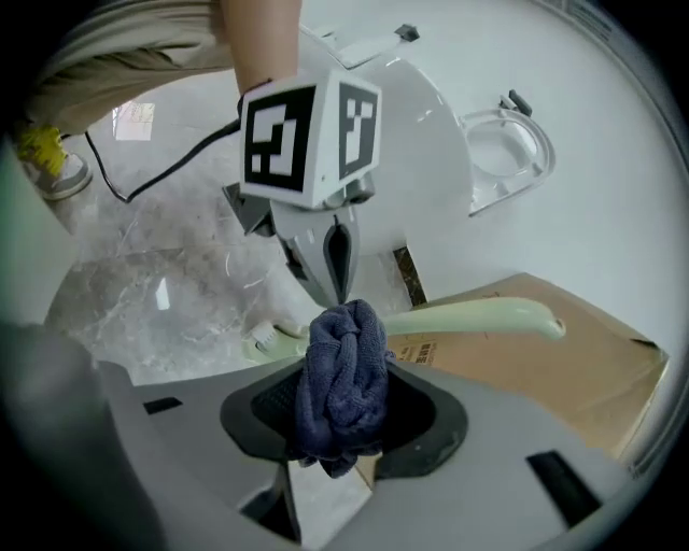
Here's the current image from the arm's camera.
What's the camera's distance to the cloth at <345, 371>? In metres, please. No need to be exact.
0.08

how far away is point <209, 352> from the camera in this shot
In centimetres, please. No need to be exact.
21

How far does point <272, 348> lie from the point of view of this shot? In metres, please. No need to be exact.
0.26

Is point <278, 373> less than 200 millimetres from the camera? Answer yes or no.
Yes.

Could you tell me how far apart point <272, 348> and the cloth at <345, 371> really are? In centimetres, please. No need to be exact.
24

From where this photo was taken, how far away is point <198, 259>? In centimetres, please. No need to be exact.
24

